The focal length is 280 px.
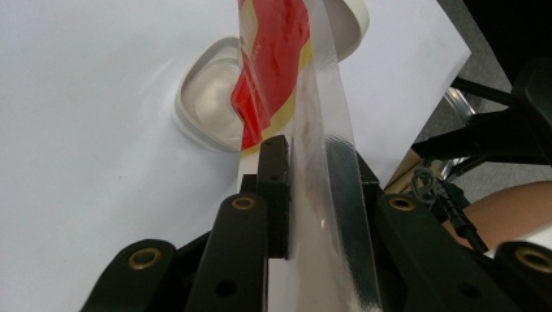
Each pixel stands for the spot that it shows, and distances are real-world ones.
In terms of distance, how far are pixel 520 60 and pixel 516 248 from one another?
1.598m

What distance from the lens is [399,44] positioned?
15.21 inches

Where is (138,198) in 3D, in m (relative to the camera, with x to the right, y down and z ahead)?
(-0.133, 0.041, 0.272)

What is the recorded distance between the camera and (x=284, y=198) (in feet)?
0.281

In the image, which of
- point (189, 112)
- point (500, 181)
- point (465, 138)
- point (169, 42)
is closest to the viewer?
point (189, 112)

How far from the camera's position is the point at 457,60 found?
0.430 meters

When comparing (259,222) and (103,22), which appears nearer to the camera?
(259,222)

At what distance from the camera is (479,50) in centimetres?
151.5

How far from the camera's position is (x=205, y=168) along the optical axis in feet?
0.967

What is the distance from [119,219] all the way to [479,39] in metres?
1.838

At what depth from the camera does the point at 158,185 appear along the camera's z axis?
0.278m

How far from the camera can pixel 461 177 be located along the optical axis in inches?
58.43

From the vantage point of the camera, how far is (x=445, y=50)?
1.378 ft

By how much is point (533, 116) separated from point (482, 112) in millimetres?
1399

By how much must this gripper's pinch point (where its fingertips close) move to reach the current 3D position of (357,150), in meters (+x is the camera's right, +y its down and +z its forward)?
(0.096, -0.010, 0.255)

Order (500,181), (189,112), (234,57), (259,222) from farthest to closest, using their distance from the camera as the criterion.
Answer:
(500,181), (234,57), (189,112), (259,222)

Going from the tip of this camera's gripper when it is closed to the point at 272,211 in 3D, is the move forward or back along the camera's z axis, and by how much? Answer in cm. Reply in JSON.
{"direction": "back", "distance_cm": 2.6}

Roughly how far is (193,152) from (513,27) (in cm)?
144.4

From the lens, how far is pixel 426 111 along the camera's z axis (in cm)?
41.1

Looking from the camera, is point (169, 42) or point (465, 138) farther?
point (465, 138)

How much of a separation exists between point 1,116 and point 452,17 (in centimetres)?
172.8

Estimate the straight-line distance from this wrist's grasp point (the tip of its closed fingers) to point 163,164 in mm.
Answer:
208

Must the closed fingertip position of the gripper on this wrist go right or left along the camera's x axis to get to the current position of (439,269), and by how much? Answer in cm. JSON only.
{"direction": "right", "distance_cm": 2.2}

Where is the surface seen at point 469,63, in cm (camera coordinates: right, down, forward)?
(103.3, -49.9, 149.7)

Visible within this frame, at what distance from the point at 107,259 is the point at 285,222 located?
250 mm

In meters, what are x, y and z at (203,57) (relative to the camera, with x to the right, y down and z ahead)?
(-0.051, -0.070, 0.200)

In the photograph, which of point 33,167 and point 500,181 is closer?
point 33,167
